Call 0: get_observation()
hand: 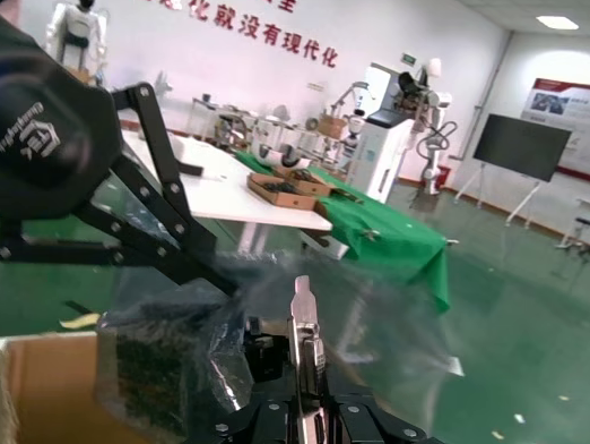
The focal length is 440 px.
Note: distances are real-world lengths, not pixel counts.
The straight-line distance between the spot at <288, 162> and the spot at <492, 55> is 6.5 m.
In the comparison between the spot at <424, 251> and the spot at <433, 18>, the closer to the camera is the spot at <424, 251>.
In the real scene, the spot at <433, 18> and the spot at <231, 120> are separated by 3.6 m, point to point.
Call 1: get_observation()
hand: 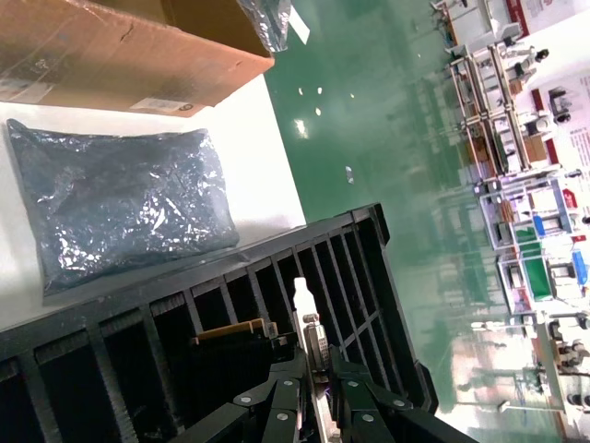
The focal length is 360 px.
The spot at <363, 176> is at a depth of 2.4 m.
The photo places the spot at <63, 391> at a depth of 0.2 m.
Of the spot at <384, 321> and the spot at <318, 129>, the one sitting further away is the spot at <318, 129>.
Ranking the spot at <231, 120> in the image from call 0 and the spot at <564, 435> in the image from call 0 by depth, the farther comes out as the spot at <231, 120> in the image from call 0.
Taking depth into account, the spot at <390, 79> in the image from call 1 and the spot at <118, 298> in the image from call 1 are 3.4 m apart.
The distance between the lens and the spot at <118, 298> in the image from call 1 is 0.2 m.
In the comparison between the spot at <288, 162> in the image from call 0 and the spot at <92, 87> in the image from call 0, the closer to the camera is the spot at <92, 87> in the image from call 0.
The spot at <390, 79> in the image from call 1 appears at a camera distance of 3.2 m.
